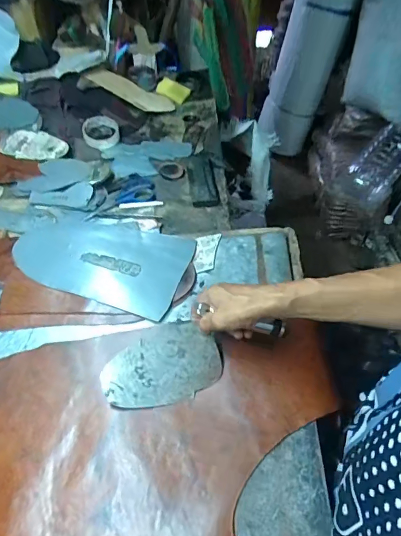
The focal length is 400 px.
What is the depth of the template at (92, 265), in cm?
70.5
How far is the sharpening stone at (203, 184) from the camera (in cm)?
85.4
